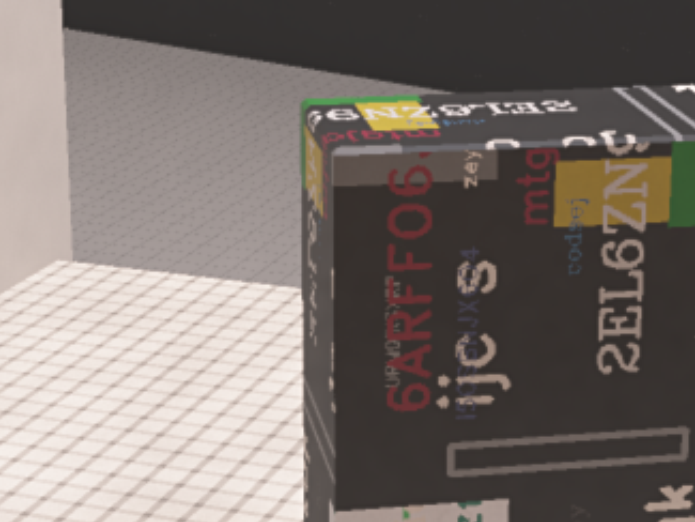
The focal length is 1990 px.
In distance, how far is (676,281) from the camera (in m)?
0.327

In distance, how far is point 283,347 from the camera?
2.299 feet

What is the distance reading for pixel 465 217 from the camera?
0.317 meters

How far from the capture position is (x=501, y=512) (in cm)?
33.4

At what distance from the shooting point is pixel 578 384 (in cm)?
32.9
